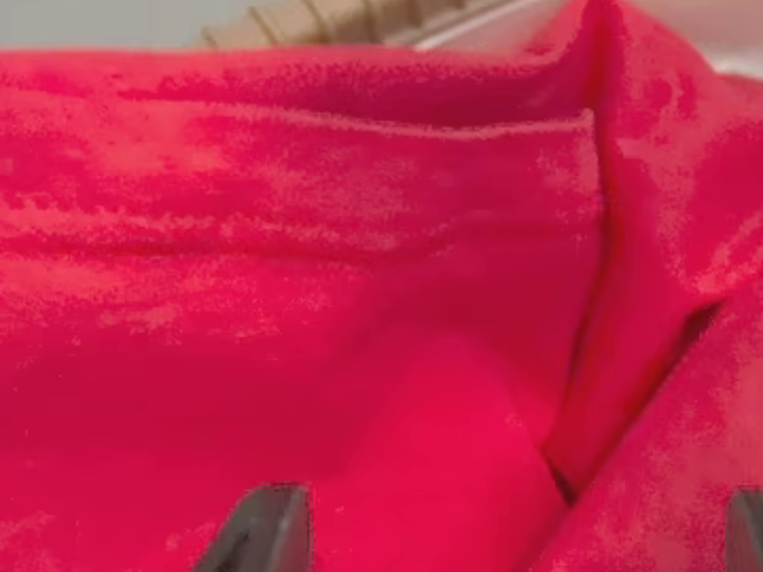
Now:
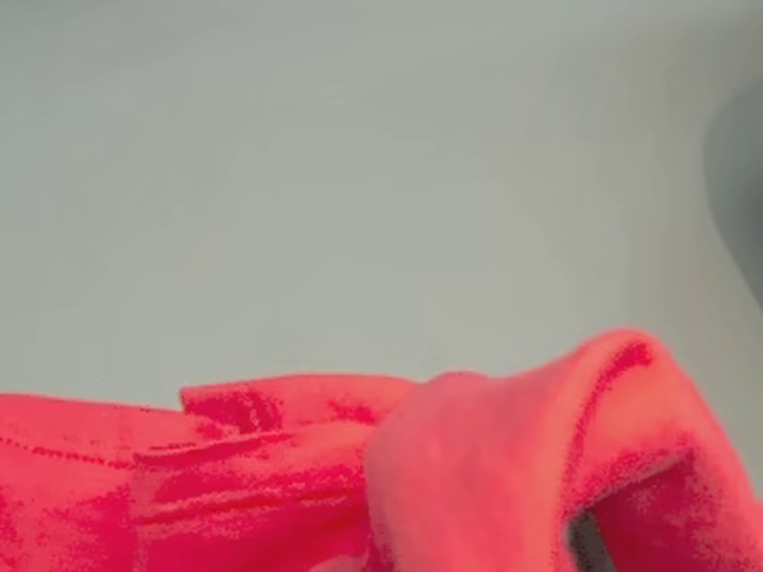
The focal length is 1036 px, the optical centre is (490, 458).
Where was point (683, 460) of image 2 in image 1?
moved
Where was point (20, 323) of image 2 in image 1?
out of view
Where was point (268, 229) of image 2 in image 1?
out of view
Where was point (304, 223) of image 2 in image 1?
out of view
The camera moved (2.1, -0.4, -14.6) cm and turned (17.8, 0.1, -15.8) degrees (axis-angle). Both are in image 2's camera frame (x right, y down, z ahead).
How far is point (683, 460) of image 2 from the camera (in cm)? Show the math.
Match in image 1: it moved, so can't triangulate
Depth by eye ≈ 9.9 cm
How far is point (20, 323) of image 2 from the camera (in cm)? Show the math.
Match in image 1: out of view, so can't triangulate
Depth by eye ≈ 44.8 cm
